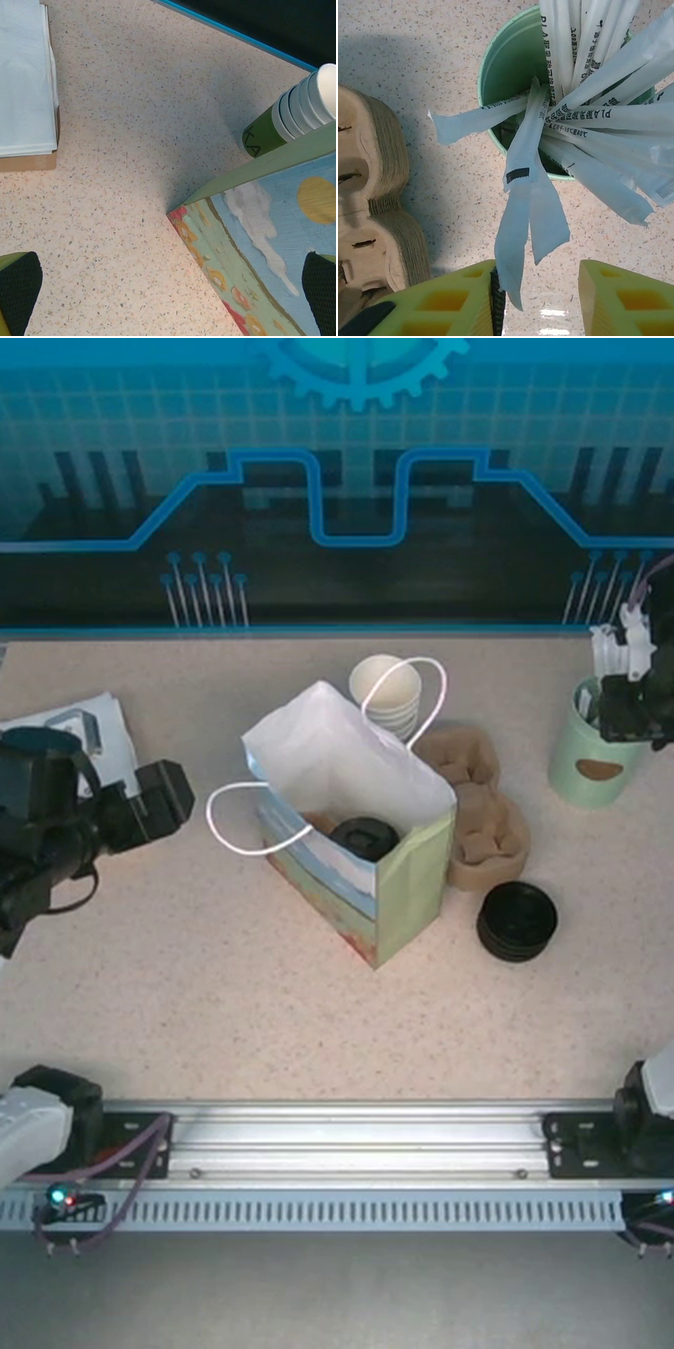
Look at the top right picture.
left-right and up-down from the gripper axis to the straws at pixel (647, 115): Right 2 inches, up 2 inches.
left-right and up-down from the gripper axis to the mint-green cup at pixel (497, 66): Left 1 inch, up 2 inches.
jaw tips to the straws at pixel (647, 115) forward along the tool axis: 2 inches.
